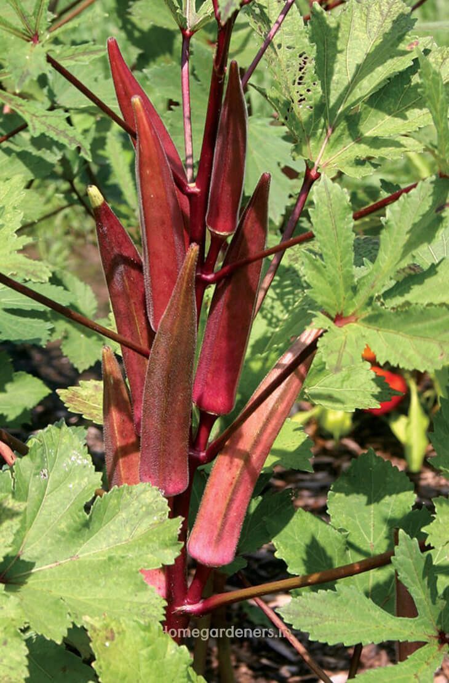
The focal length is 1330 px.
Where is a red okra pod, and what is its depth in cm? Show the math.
Position in the image: (171, 388)
Opposite edges: (165, 494), (193, 244)
Size in the image = sqrt((193 - 165)^2 + (494 - 244)^2) = 252 px
Actual size ≈ 14.6 cm
Depth = focal length * actual size / size in the image = 1330 * 14.6 / 252 = 77.1 cm
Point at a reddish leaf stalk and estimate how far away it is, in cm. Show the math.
Position in the image: (291, 582)
Opposite edges: (179, 610), (431, 547)
Size in the image = sqrt((431 - 179)^2 + (610 - 547)^2) = 260 px
Actual size ≈ 15.3 cm
Depth = focal length * actual size / size in the image = 1330 * 15.3 / 260 = 78.3 cm
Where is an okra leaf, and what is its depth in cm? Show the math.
Position in the image: (332, 250)
Opposite edges: (328, 179), (332, 315)
Size in the image = sqrt((332 - 328)^2 + (315 - 179)^2) = 136 px
Actual size ≈ 7.1 cm
Depth = focal length * actual size / size in the image = 1330 * 7.1 / 136 = 69.4 cm
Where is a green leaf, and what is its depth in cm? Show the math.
Position in the image: (371, 516)
Opposite edges: (369, 450), (377, 603)
Size in the image = sqrt((377 - 369)^2 + (603 - 450)^2) = 153 px
Actual size ≈ 10.3 cm
Depth = focal length * actual size / size in the image = 1330 * 10.3 / 153 = 89.5 cm
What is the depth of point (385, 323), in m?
0.681
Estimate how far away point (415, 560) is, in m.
0.739
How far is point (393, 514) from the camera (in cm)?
89.2
